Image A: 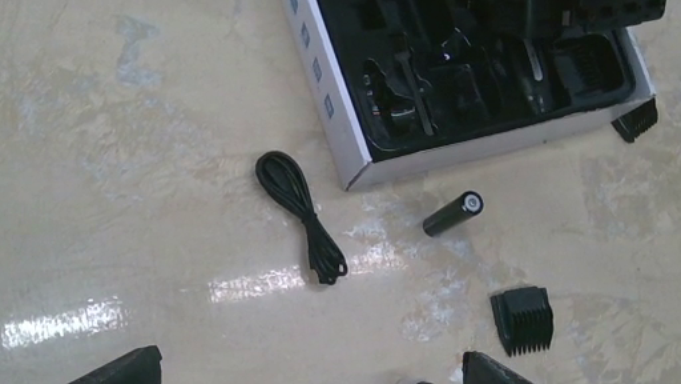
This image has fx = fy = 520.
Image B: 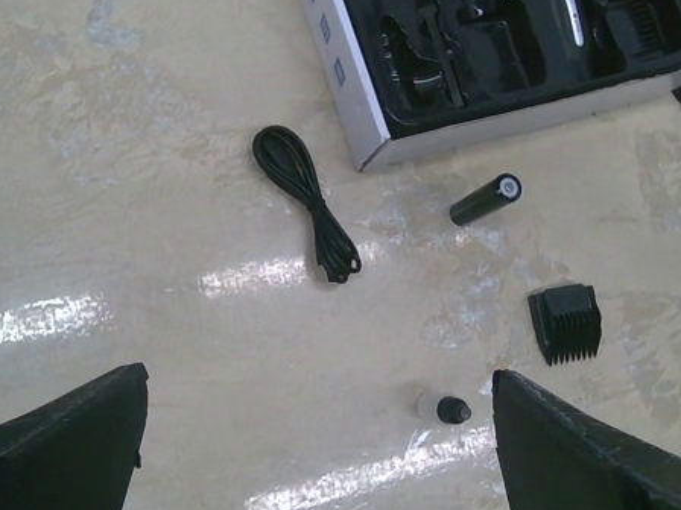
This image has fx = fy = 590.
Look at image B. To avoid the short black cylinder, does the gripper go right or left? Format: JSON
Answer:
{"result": "left"}
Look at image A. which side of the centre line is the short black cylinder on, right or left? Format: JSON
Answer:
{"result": "right"}
